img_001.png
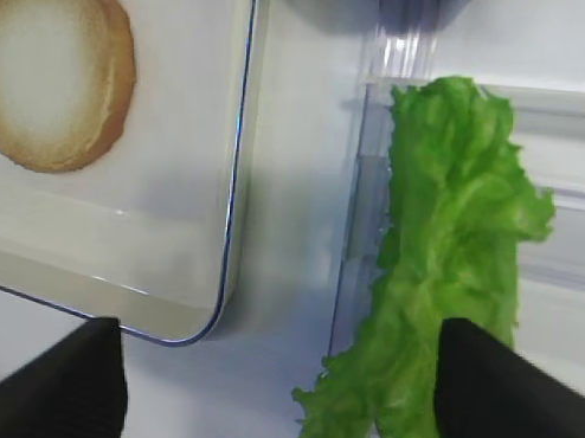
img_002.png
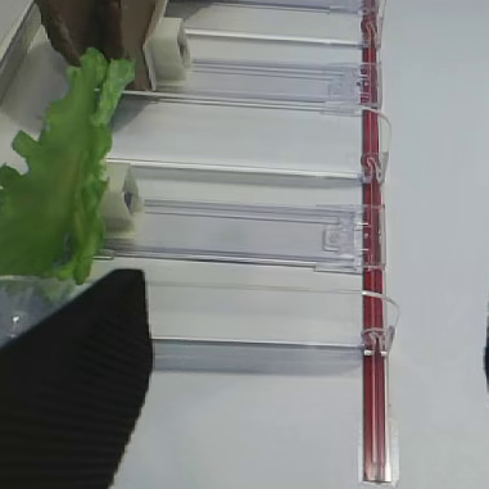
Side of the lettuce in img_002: left.
